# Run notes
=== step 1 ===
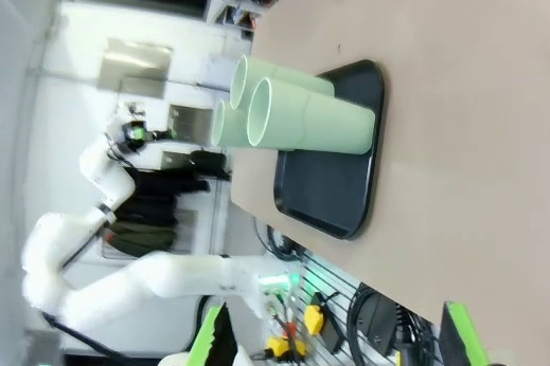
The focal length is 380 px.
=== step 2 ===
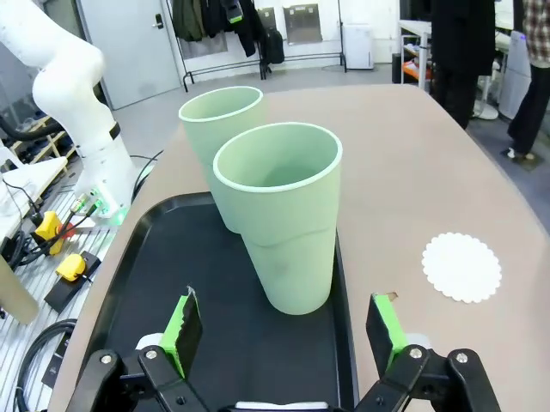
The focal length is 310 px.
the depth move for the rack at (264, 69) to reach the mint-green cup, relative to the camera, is closer
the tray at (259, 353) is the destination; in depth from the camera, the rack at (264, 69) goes closer
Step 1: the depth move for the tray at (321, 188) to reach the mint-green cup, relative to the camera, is closer
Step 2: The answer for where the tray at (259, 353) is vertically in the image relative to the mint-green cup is down.
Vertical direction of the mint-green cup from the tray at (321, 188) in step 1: up
